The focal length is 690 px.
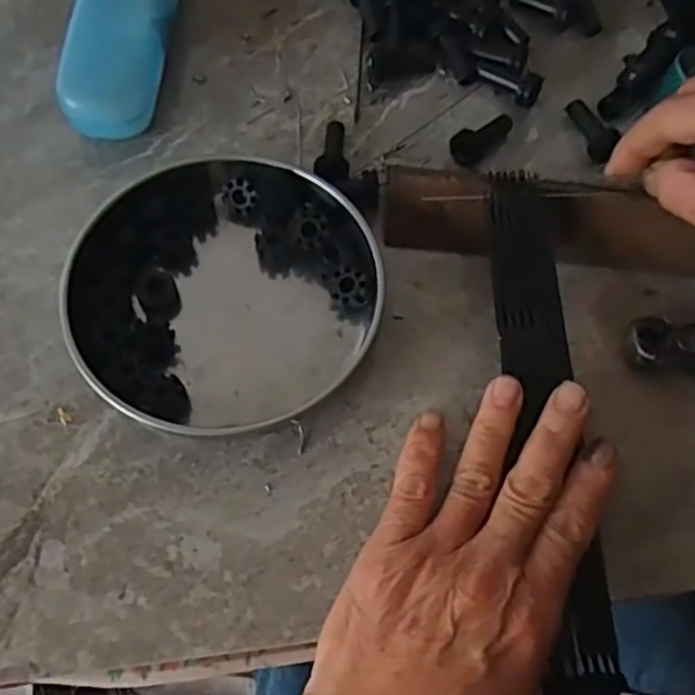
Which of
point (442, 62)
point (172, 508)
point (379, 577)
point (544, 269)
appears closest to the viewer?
point (379, 577)

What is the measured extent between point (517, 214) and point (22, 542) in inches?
10.36

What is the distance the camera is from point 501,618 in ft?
0.817

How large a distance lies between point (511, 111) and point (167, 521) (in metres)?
0.287

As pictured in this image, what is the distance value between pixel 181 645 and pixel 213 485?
0.064 meters

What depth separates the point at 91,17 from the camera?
1.192ft

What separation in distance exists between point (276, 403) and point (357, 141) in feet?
0.524

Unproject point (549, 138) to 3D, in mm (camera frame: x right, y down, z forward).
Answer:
(115, -118, 392)

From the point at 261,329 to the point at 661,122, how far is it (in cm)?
20.1

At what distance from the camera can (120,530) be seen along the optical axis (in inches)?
11.43

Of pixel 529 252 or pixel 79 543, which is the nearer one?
pixel 79 543

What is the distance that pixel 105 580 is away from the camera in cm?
28.2

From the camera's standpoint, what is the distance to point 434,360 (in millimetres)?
328

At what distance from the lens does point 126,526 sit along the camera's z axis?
29.1 cm

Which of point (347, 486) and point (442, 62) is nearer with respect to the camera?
point (347, 486)

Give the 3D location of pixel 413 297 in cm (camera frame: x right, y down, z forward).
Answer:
(3.3, -2.5, 34.4)

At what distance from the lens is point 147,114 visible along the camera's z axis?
1.211 ft

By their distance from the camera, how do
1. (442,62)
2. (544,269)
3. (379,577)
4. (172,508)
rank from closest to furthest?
(379,577), (172,508), (544,269), (442,62)

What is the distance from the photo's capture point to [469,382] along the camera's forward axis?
323 millimetres

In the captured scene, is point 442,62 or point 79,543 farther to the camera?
point 442,62

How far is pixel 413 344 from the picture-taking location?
0.332m

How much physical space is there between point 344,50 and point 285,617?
0.314 meters

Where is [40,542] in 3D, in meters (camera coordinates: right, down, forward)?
(-0.127, 0.081, 0.287)
